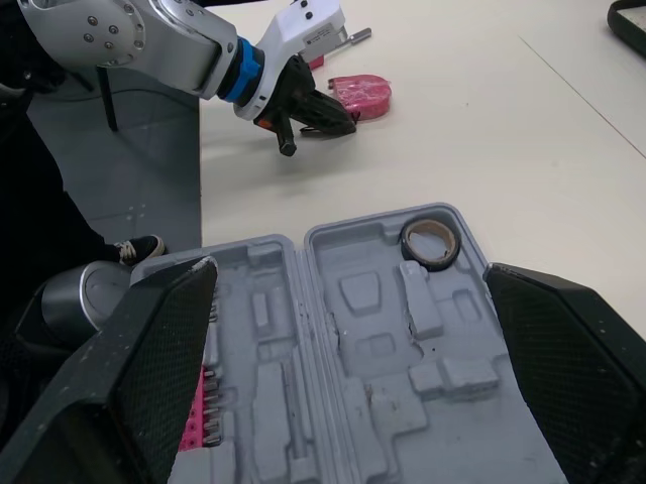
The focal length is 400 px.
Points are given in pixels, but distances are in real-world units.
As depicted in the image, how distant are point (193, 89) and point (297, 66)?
87 mm

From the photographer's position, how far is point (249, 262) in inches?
11.61

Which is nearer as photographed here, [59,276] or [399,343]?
[399,343]

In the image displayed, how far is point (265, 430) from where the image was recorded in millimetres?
216

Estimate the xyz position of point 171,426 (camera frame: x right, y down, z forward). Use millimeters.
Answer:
(-28, 33, 71)

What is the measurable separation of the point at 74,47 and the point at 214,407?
0.252 metres

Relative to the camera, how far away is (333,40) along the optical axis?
1.020 feet

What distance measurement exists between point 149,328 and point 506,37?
0.557m

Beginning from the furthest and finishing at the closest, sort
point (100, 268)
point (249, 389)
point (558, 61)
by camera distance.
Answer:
point (558, 61)
point (100, 268)
point (249, 389)

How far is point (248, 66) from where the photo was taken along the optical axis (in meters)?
0.313

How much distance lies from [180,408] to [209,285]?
3.0 cm

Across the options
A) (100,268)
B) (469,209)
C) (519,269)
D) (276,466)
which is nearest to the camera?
(519,269)

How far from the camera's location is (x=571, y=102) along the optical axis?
39.5 centimetres

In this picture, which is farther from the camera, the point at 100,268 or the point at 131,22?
the point at 100,268

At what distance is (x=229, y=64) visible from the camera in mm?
305

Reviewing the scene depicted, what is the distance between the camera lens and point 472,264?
0.272m

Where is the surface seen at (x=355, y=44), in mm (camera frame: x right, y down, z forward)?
(42, -252, 489)

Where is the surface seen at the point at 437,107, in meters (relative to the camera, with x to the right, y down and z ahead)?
(0.119, -0.142, 0.402)

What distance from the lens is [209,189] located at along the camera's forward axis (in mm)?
361

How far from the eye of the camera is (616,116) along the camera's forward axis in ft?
1.244

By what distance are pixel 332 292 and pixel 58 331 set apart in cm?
24.8

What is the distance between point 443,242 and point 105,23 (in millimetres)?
275

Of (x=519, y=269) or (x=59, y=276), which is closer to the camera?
(x=519, y=269)
